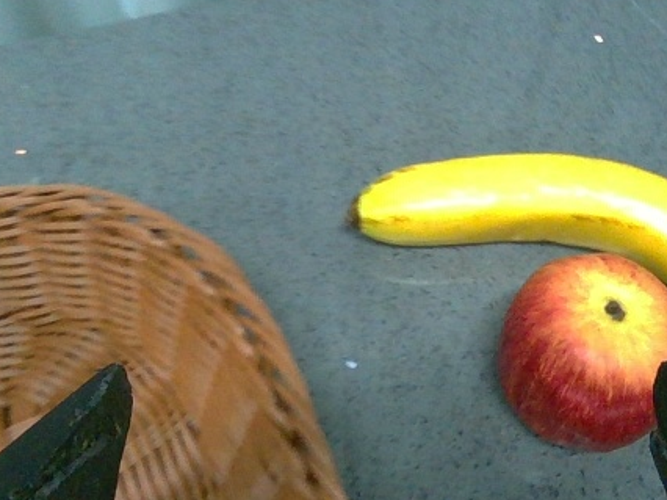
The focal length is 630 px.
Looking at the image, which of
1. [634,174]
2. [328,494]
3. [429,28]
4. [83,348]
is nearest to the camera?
[328,494]

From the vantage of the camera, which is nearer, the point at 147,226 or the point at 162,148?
the point at 147,226

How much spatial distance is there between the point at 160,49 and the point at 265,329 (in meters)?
0.270

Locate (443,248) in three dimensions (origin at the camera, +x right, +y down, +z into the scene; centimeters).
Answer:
(5.5, -0.1, 31.3)

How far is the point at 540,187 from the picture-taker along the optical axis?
0.948ft

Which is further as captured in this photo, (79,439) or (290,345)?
(290,345)

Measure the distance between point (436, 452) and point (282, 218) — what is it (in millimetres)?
138

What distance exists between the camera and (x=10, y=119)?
1.218ft

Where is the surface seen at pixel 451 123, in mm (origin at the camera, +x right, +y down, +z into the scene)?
(69, -74, 366)

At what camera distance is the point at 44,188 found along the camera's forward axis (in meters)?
0.249

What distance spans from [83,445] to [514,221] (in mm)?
244

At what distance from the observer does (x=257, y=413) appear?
0.669ft

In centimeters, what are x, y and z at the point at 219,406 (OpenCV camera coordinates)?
(-4.1, 5.7, 22.6)

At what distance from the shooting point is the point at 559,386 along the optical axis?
222 mm

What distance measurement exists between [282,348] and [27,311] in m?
0.134

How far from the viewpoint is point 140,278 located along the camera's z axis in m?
0.246

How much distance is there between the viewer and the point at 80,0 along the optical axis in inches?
16.91

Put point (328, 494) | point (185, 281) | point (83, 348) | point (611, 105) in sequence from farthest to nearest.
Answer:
point (611, 105), point (83, 348), point (185, 281), point (328, 494)

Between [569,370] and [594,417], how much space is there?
19 millimetres

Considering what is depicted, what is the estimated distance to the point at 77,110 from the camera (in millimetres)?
375

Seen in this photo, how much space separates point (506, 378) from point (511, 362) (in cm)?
1.1

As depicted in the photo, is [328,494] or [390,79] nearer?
[328,494]

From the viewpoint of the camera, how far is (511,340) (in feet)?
0.787
